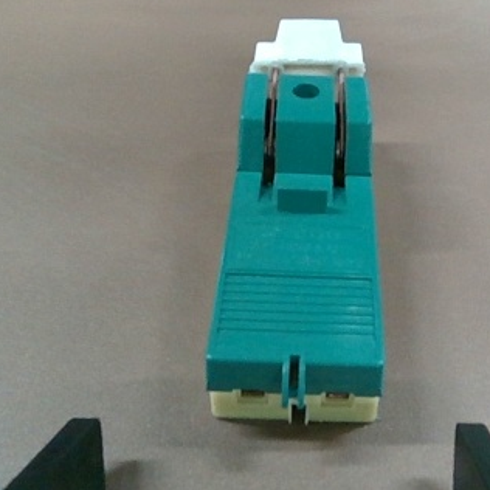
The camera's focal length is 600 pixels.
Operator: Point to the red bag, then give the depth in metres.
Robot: There isn't a red bag in this view.
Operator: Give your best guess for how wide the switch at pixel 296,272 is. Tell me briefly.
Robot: 0.043 m, roughly.
